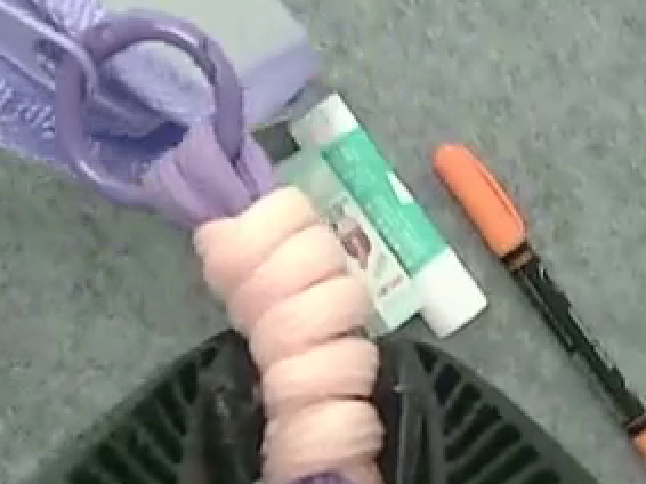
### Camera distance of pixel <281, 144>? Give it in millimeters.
About 323 mm.

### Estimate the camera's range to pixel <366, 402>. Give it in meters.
That's 0.125 m.

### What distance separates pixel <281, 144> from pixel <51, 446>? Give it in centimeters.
Looks like 11.2 cm.

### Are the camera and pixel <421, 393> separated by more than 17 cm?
no

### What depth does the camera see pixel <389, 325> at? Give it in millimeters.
Somewhere near 308 mm.

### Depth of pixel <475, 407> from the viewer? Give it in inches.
Somewhere near 4.4 in.

